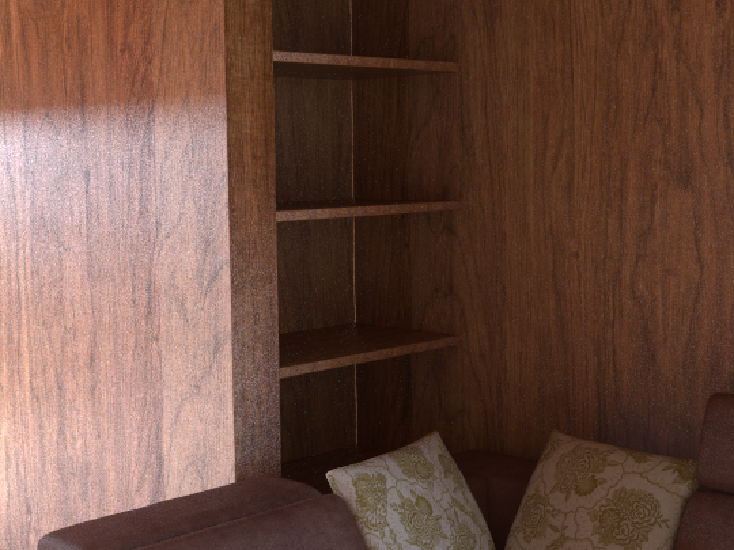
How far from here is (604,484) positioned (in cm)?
273

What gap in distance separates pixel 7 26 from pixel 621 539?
2140 millimetres

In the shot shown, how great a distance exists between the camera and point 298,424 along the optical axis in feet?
11.6

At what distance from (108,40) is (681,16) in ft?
4.61

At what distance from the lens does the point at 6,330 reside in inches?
138

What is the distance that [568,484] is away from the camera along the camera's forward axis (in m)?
2.78

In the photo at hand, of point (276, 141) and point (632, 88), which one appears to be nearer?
point (632, 88)

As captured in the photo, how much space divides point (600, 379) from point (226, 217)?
1.06 m

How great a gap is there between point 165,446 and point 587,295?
44.8 inches

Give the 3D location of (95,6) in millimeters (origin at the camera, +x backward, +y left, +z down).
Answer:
(-3053, 693, -687)

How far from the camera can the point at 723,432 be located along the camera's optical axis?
2.62m

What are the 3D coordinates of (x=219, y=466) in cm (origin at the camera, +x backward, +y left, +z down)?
(-285, 35, 46)

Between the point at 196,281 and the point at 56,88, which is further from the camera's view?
the point at 56,88

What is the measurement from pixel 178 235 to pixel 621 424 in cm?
121

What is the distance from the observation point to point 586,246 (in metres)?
3.10

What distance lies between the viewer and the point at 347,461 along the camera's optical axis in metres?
3.51

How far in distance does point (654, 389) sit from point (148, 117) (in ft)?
4.63

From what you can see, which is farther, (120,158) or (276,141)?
(276,141)

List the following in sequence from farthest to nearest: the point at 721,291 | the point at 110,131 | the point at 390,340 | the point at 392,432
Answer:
the point at 392,432 → the point at 390,340 → the point at 110,131 → the point at 721,291

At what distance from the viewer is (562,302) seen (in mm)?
3160

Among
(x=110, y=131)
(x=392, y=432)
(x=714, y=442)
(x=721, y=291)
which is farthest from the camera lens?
(x=392, y=432)

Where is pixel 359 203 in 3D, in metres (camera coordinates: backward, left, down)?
(-3.30, 0.02, -0.20)

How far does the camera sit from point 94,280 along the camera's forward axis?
3157 millimetres
